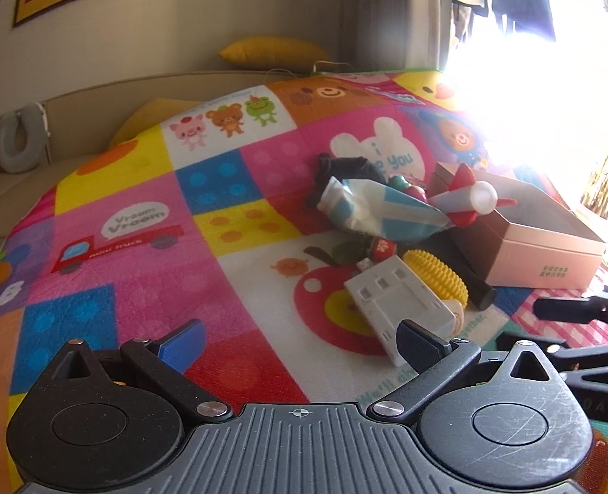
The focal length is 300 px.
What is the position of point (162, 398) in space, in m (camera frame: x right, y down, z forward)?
(-0.034, 0.036, 0.060)

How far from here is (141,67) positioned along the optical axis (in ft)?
3.202

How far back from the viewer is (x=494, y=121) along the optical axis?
55.9cm

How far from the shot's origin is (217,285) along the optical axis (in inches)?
9.25

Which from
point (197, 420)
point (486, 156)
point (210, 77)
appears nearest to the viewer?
point (197, 420)

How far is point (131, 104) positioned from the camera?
89.7 cm

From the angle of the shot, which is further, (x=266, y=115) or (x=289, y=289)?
(x=266, y=115)

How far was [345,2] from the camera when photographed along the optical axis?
0.930 metres

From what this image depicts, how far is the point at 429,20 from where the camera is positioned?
1.919 feet

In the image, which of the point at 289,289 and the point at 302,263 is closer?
the point at 289,289

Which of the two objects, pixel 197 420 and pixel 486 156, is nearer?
pixel 197 420

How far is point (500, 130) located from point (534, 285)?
1.517ft

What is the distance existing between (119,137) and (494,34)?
3102mm

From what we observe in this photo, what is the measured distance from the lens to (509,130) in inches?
21.43

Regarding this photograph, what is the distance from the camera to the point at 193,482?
0.122 ft

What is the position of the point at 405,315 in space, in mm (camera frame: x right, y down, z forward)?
(66, 44, 184)

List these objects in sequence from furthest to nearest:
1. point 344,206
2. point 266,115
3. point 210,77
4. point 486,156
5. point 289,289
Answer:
point 210,77 → point 486,156 → point 266,115 → point 344,206 → point 289,289

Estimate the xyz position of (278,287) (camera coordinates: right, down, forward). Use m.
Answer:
(-0.020, 0.033, 0.239)

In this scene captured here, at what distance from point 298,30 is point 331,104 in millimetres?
903

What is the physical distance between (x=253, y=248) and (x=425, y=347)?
8.24 inches

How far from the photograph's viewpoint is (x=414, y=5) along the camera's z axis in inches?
22.16

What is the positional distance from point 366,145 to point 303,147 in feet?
0.325

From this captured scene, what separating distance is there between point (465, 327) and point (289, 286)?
0.485ft
